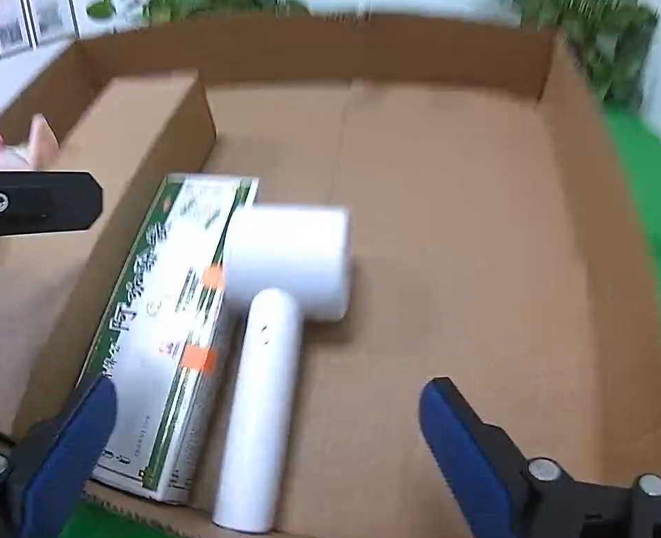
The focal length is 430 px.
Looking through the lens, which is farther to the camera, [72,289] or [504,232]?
[504,232]

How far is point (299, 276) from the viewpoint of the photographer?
0.198 meters

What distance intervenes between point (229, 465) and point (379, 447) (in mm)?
69

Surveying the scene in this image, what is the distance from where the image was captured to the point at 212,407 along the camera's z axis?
197 mm

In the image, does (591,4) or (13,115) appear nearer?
(13,115)

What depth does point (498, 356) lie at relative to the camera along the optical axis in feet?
0.697

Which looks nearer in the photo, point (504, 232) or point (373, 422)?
point (373, 422)

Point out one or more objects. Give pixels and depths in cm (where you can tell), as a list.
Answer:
- brown inner box (97,223)
- carton (165,326): 19.7 cm

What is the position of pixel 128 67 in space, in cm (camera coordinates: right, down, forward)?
(-20.4, -21.1, 37.1)

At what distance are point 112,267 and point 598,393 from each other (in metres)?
0.269

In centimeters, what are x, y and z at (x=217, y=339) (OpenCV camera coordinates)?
(-5.4, 3.5, 20.0)

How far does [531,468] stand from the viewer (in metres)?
0.075

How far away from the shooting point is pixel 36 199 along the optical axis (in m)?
0.119

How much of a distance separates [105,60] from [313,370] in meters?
0.384

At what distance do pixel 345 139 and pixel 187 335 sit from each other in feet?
0.627

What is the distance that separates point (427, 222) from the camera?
0.860 ft

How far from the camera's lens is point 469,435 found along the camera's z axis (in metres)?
0.090

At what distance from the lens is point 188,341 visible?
0.193 meters
